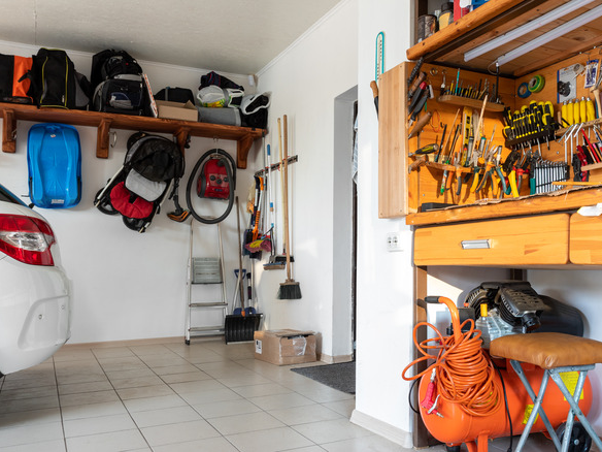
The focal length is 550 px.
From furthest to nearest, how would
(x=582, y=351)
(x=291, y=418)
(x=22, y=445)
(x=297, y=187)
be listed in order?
1. (x=297, y=187)
2. (x=291, y=418)
3. (x=22, y=445)
4. (x=582, y=351)

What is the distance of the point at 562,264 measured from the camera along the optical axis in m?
1.71

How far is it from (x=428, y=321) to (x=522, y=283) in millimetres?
402

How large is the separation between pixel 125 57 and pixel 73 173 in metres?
1.16

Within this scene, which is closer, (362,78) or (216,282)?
(362,78)

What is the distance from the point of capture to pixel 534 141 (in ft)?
8.23

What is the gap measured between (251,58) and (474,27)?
3673mm

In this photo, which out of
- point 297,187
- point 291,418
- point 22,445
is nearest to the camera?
point 22,445

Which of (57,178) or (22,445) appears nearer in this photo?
(22,445)

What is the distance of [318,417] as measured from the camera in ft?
9.01

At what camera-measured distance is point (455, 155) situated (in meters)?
2.51

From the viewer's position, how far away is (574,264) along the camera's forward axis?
5.47 feet

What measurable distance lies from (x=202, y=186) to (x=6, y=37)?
2.17 m

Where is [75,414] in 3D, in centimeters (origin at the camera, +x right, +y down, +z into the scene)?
(-113, 94, 280)

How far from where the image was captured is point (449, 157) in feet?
8.14

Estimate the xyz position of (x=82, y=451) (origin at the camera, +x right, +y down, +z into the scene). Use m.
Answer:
(-0.88, 0.91, 2.24)

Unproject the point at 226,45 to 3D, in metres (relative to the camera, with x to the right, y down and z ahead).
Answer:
(-0.69, -1.65, 5.10)

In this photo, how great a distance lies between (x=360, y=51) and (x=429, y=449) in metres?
1.88

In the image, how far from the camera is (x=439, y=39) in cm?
215

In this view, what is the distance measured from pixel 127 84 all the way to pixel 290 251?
2070 millimetres

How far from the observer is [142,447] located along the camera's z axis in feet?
7.54

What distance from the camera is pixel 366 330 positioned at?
103 inches
